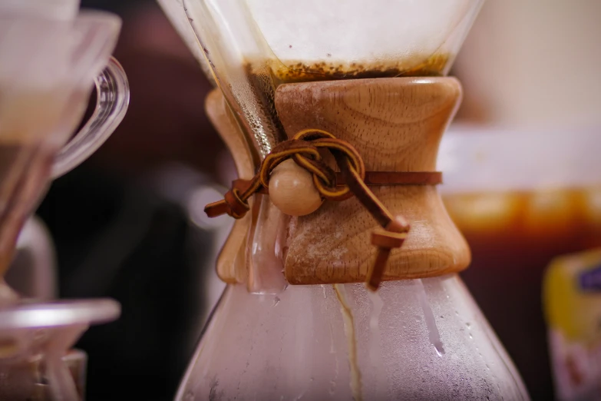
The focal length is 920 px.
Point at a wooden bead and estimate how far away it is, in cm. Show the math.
Position in the image: (293, 190)
Edges: (276, 167), (310, 213)
Apparent size = sqrt((310 - 276)**2 + (213 - 167)**2) = 57 px
Physical size ~ 2.1 cm
Depth = focal length * physical size / apparent size = 920 * 2.1 / 57 = 33.9 cm
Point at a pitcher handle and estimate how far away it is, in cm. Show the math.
Position in the image: (99, 118)
Edges: (53, 178), (123, 71)
Apparent size = sqrt((123 - 53)**2 + (178 - 71)**2) = 128 px
Physical size ~ 5.1 cm
Depth = focal length * physical size / apparent size = 920 * 5.1 / 128 = 36.7 cm
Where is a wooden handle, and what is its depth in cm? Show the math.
Position in the image: (381, 147)
Edges: (363, 280), (380, 79)
Apparent size = sqrt((380 - 363)**2 + (280 - 79)**2) = 202 px
Physical size ~ 7.8 cm
Depth = focal length * physical size / apparent size = 920 * 7.8 / 202 = 35.5 cm
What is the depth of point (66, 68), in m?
0.32
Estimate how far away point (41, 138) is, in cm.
32.4
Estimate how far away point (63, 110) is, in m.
0.32
